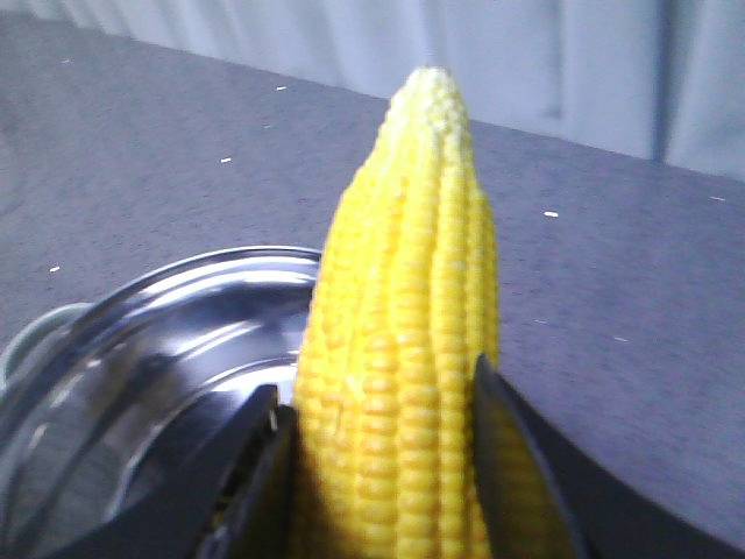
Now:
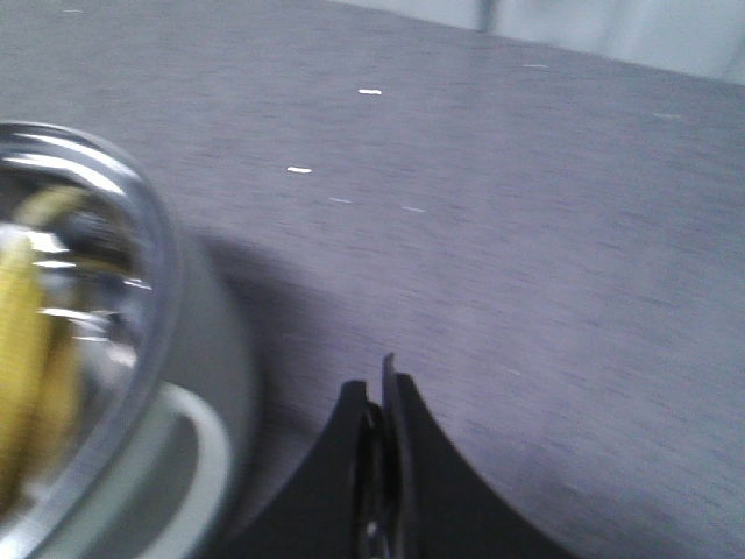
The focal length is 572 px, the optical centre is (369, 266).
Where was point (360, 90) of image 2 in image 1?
[544, 212]
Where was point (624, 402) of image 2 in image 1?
out of view
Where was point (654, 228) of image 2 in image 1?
out of view
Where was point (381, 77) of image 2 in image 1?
[559, 200]
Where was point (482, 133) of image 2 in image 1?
[669, 263]
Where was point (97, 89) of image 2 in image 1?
[295, 198]
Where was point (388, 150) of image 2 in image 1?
[572, 273]
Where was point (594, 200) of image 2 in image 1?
out of view
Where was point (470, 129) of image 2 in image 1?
[656, 258]
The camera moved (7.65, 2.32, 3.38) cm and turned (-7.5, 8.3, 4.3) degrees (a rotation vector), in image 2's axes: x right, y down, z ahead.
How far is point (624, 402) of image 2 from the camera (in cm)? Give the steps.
In image 1: out of view, so can't triangulate
Depth by eye: about 31.2 cm
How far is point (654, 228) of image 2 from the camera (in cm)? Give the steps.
In image 1: out of view, so can't triangulate
Depth by eye: about 37.3 cm
